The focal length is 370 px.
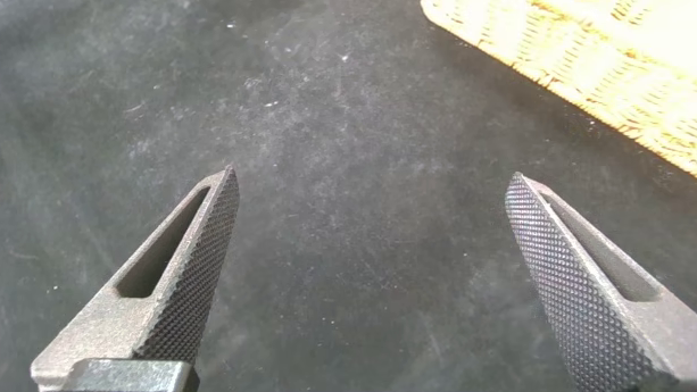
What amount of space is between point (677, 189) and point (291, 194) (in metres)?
0.255

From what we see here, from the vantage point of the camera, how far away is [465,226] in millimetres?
245

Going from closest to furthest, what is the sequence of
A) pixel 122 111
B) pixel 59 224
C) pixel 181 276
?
pixel 181 276 < pixel 59 224 < pixel 122 111

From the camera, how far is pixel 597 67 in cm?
23.7

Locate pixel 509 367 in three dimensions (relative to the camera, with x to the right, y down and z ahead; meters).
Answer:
(0.093, 0.099, 0.211)

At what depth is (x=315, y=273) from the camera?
247 millimetres

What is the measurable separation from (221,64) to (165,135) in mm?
81

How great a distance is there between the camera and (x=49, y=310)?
0.261 meters

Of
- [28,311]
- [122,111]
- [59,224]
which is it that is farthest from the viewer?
[122,111]

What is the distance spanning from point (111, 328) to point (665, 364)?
109 millimetres

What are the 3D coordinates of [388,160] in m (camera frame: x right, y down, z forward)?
(0.029, -0.026, 0.270)

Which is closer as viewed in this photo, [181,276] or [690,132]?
[181,276]

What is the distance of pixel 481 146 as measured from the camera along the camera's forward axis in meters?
0.265

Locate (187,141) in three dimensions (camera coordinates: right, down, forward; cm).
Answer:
(-13.1, -4.4, 29.9)

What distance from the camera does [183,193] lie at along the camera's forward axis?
0.922 feet

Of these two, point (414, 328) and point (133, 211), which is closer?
point (414, 328)

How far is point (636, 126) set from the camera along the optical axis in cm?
24.5

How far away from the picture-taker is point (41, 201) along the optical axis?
0.964 ft

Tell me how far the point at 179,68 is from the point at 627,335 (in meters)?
0.360

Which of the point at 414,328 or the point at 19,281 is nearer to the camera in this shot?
the point at 414,328

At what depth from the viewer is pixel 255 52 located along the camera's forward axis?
12.88 inches

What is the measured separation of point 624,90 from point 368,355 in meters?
0.231

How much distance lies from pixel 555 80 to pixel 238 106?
0.801ft
